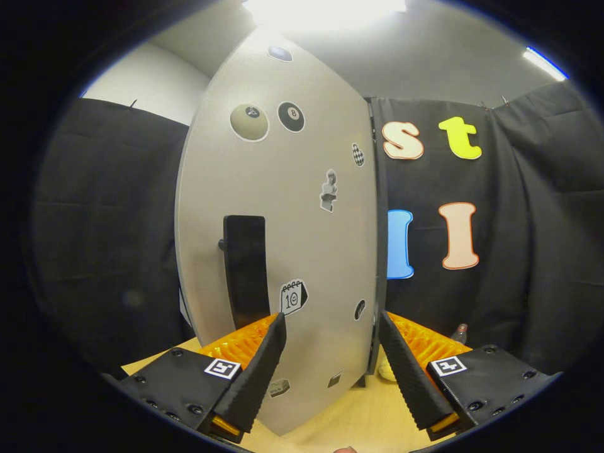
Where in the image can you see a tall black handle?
(246, 267)

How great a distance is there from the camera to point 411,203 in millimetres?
692

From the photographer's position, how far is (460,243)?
592 millimetres

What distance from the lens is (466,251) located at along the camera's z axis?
0.58 metres

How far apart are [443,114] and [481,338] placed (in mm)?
1144

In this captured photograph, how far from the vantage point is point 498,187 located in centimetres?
50.7

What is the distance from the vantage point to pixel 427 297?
631 mm

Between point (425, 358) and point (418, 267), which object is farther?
point (418, 267)

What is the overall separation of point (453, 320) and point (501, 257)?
13.53 inches

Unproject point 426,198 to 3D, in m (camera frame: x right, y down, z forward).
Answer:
(0.461, -0.127, 0.665)

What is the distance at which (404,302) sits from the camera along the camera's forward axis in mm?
671

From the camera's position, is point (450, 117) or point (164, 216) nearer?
point (450, 117)

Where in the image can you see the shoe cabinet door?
(279,208)

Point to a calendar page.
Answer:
(292, 296)

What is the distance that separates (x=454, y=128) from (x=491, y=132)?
0.609 ft

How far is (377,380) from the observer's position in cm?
40.8

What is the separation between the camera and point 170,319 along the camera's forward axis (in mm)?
811

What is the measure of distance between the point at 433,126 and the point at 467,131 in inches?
6.14

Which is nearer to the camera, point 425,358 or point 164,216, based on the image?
point 425,358

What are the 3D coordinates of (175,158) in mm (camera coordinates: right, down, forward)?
(-813, -488, 1050)
